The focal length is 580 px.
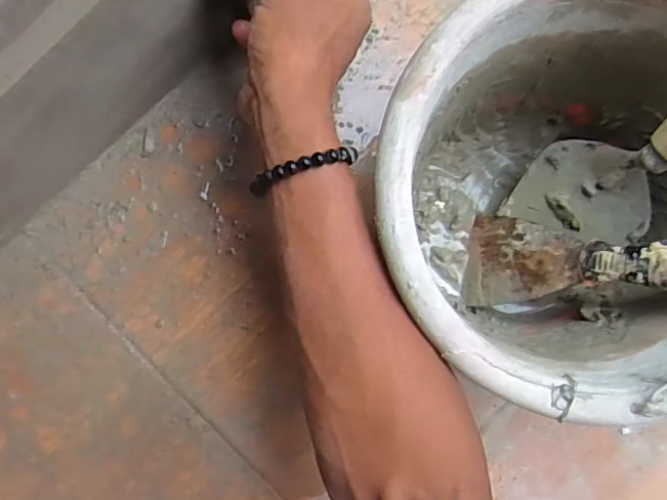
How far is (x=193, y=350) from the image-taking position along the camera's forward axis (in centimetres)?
43.9

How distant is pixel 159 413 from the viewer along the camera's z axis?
0.436 m

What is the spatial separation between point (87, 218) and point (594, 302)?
14.94 inches

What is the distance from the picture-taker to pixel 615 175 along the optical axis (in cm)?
40.8

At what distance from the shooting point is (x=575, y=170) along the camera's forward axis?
419mm

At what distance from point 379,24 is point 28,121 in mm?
271

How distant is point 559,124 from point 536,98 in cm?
3.1

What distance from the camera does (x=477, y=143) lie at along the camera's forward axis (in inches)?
18.36

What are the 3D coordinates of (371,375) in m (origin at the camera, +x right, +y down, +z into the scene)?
(0.019, 0.066, 0.297)

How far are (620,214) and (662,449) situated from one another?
0.199 metres

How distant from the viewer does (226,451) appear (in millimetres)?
437

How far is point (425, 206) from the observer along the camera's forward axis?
0.457 meters

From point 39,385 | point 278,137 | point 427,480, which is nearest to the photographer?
point 427,480

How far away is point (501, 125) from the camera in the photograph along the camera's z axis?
461mm

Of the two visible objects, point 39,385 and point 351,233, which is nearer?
point 351,233

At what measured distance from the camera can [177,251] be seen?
17.43 inches

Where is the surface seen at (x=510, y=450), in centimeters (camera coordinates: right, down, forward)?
(14.4, 16.4, 46.6)

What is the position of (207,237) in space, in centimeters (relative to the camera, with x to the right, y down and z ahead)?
(-9.7, -0.9, 44.6)

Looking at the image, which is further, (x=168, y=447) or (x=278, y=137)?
(x=168, y=447)

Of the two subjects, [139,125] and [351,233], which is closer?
[351,233]

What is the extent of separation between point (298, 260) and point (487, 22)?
0.533ft

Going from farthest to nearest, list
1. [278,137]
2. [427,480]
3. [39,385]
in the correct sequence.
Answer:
[39,385] > [278,137] > [427,480]

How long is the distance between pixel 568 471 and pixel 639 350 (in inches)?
6.55
